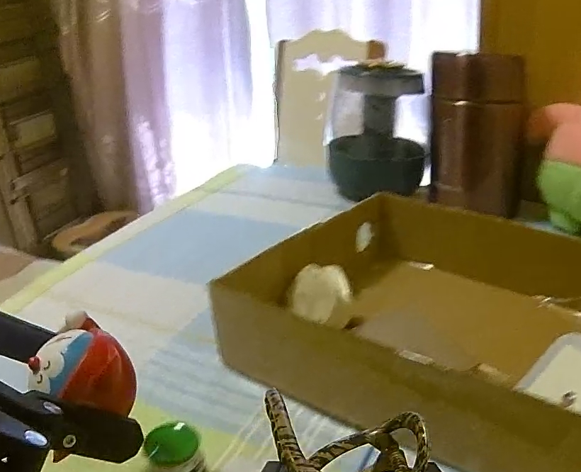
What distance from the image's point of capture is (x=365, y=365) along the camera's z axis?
0.26 m

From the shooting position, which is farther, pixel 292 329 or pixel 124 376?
pixel 292 329

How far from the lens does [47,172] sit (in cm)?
212.7

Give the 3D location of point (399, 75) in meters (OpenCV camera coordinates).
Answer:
(0.118, -0.186, 0.578)

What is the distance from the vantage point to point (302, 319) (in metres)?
0.28

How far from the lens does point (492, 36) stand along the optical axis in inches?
23.09

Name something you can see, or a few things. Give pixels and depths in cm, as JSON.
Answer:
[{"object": "brown cardboard box", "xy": [494, 424], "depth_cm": 22.2}]

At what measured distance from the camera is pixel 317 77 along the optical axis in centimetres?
136.8

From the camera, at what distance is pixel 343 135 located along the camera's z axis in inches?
25.53

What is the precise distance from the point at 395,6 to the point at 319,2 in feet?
0.76

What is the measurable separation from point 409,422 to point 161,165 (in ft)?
6.45

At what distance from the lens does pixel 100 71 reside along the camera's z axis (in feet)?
6.49

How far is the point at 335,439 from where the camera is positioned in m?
0.28

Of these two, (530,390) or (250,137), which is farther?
(250,137)

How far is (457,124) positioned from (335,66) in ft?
2.73

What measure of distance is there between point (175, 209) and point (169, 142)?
53.67 inches

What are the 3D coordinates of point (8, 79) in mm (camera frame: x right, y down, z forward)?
(-1158, -693, 1905)

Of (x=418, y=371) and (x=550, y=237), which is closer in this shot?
(x=418, y=371)
